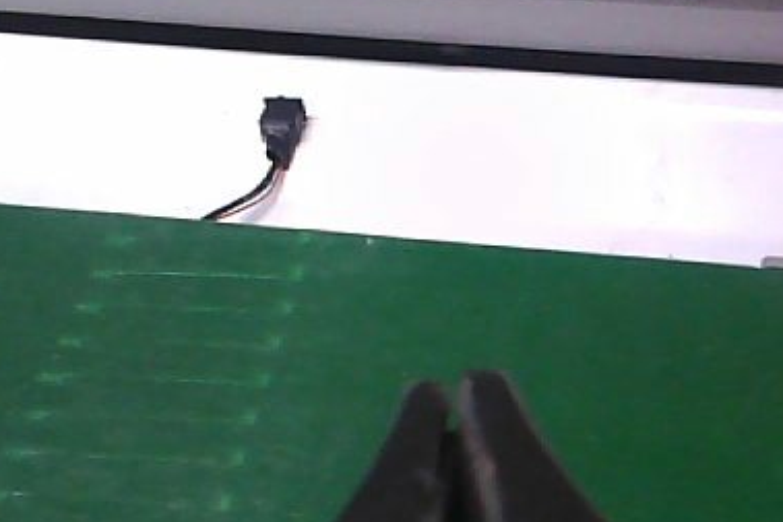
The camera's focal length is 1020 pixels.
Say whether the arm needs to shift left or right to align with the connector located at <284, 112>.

left

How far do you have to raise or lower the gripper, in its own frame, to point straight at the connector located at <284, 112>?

down: 7.6cm

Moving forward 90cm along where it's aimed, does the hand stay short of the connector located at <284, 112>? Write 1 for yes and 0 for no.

0

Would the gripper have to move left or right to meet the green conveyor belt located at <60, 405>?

left

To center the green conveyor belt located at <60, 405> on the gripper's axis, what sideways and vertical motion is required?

left: 13.3cm, then down: 12.0cm

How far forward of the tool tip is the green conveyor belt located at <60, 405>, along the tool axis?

roughly 19.5cm

